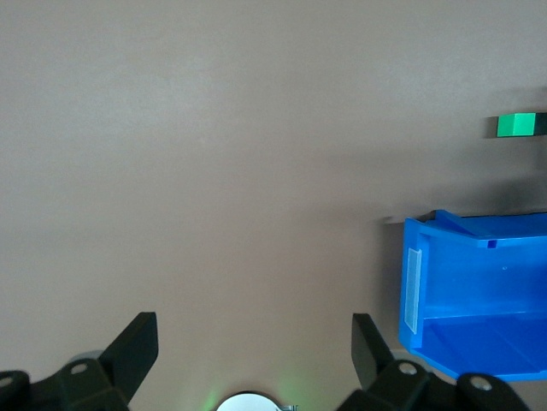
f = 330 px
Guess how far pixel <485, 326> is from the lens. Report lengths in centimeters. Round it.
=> Estimated at 62 centimeters.
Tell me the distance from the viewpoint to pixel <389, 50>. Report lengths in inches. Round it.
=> I'd say 21 inches.
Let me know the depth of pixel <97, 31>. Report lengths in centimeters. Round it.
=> Depth: 52 centimeters.
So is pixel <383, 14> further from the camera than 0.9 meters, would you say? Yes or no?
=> No.
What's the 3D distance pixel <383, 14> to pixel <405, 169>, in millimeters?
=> Around 250 millimeters.
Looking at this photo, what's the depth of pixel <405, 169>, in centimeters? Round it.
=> About 58 centimeters from the camera.
